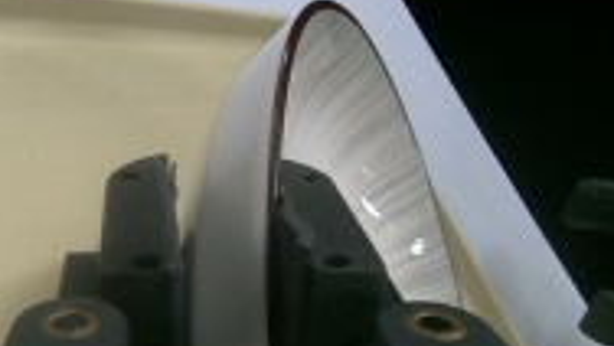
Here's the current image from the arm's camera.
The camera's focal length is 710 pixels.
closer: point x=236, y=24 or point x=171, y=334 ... point x=171, y=334
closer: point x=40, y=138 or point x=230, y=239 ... point x=230, y=239
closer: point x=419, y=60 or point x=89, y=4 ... point x=89, y=4
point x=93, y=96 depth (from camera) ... 19.9 cm
